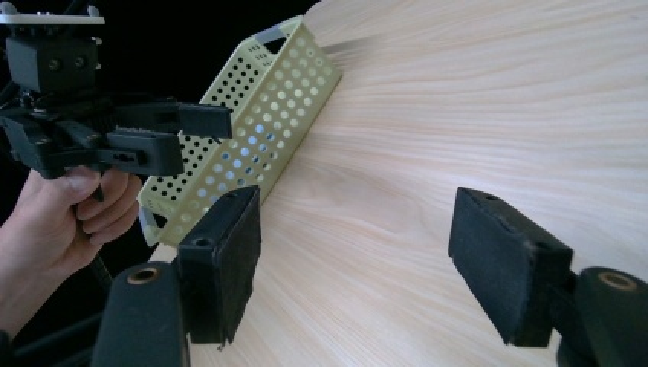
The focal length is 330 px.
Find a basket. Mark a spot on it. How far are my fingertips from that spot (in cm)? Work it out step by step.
Where the fingertips would meet: pixel (349, 209), depth: about 11.2 cm
Basket: pixel (272, 87), depth: about 36.5 cm
Ahead = object depth - fingertip depth = 36.5 - 11.2 = 25.3 cm
Right of the fingertips: about -6.4 cm
Down from the fingertips: about -11.5 cm
Distance = sqrt(ahead^2 + right^2 + down^2) = sqrt(25.3^2 + (-6.4)^2 + (-11.5)^2) = 28.5 cm
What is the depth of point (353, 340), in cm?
21.6
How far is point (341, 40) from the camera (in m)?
0.46
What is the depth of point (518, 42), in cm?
24.0
